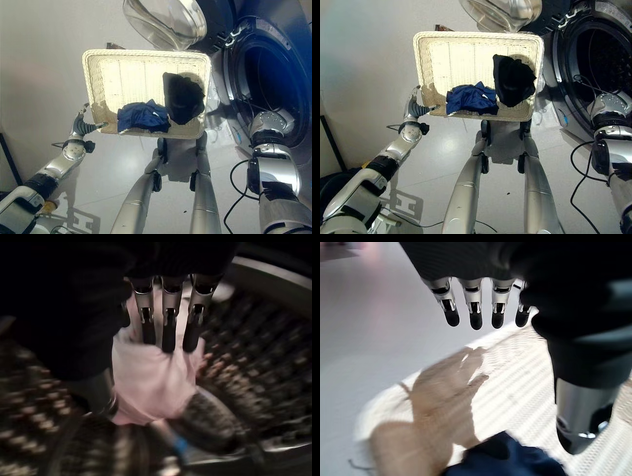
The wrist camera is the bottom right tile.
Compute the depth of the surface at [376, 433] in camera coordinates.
Roughly 0.182 metres
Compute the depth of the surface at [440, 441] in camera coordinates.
Roughly 0.214 metres
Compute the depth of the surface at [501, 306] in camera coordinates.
Roughly 0.170 metres
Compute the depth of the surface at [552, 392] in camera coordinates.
Roughly 0.291 metres
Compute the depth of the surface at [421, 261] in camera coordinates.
Roughly 0.074 metres
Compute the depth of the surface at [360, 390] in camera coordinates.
Roughly 0.242 metres
